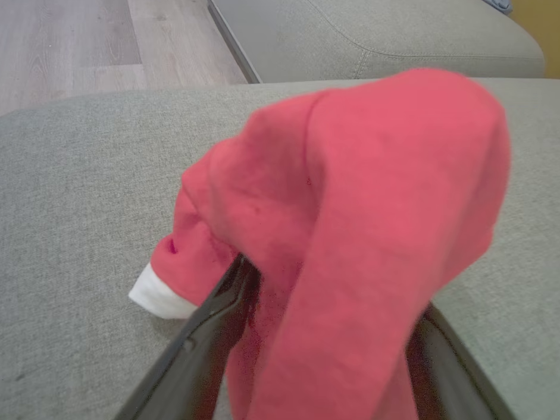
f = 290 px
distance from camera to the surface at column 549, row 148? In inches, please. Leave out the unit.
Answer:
11
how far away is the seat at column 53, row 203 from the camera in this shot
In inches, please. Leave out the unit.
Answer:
7
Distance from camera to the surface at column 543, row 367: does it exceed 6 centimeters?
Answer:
Yes
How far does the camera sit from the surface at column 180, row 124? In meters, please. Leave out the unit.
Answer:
0.24
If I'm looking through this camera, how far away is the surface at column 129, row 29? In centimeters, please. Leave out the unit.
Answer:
105
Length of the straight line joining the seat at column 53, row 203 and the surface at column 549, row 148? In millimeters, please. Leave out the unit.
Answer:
424
